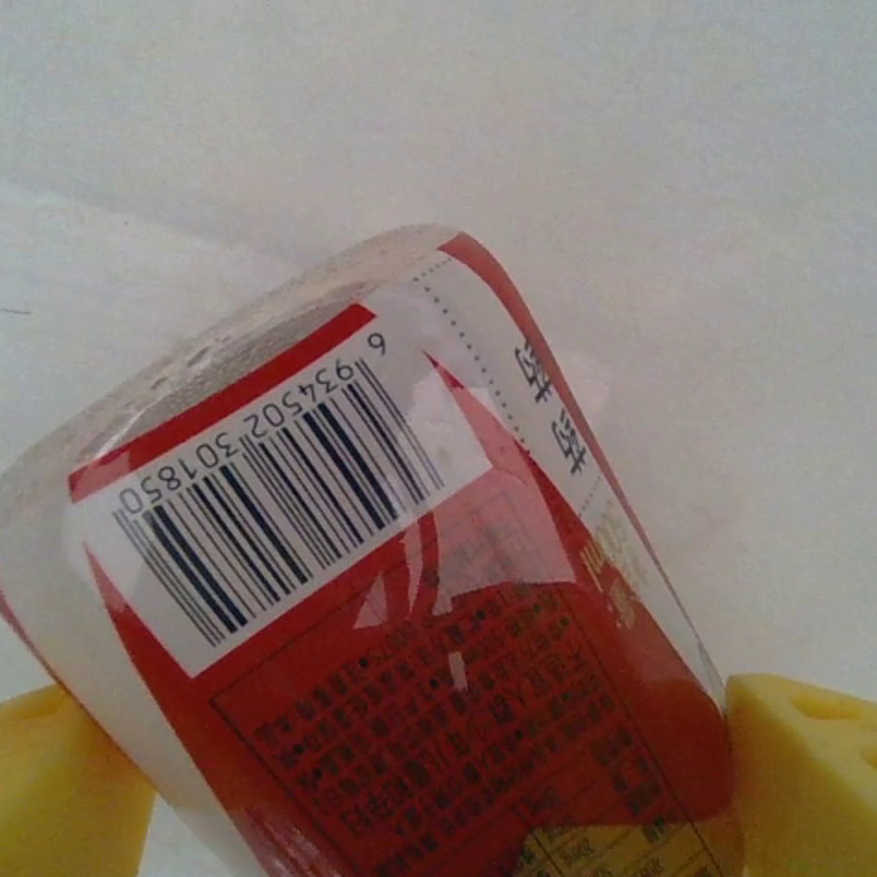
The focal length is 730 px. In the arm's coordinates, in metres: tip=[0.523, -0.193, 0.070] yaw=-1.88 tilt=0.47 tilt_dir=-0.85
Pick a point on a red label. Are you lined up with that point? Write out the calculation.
Red label: pixel (445, 685)
Spot straight below the gripper: (439, 712)
Offset right in the image: about -0.005 m
Offset up in the image: about 0.011 m
Image right, in the arm's axes = (cos(yaw), sin(yaw)) = (cos(-1.88), sin(-1.88)) = (-0.304, -0.953)
Image up, in the arm's axes = (-sin(yaw), cos(yaw)) = (0.953, -0.304)
Move = offset right * image right + offset up * image up = -0.005 * (-0.304, -0.953) + 0.011 * (0.953, -0.304) = (0.012, 0.001) m
Target = tip + move = (0.523, -0.193) + (0.012, 0.001) = (0.535, -0.192) m
Distance to move = sqrt(0.012^2 + 0.001^2) = 0.012 m
Lined up (within 0.02 m)? 0.012 < 0.02, so yes
